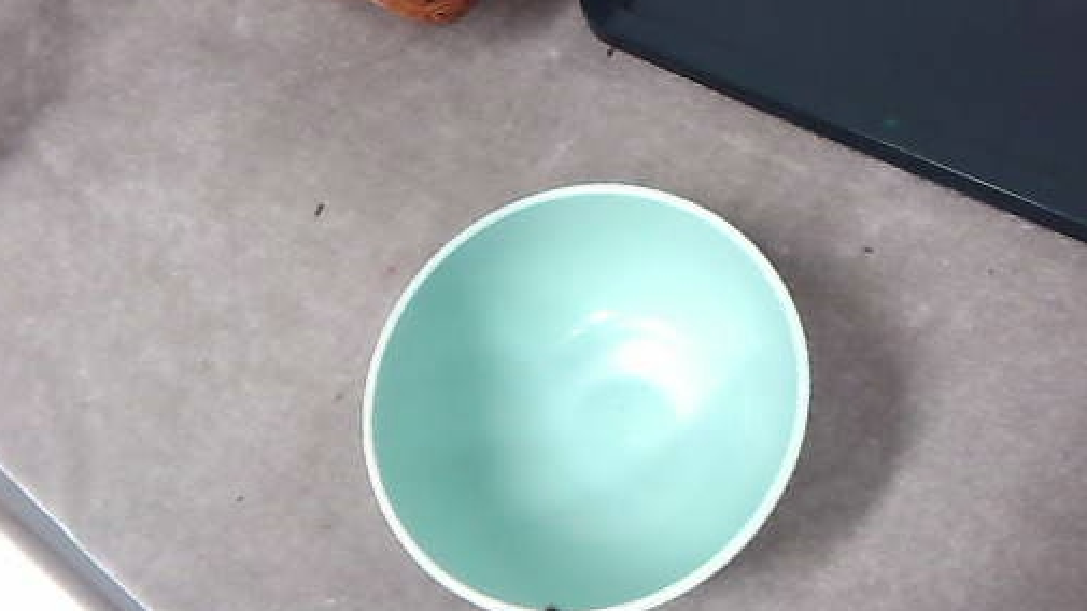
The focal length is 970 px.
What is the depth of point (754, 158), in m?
0.316
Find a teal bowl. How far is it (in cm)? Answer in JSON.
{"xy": [588, 403], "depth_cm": 30.3}
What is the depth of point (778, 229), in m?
0.306
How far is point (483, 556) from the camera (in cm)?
26.4
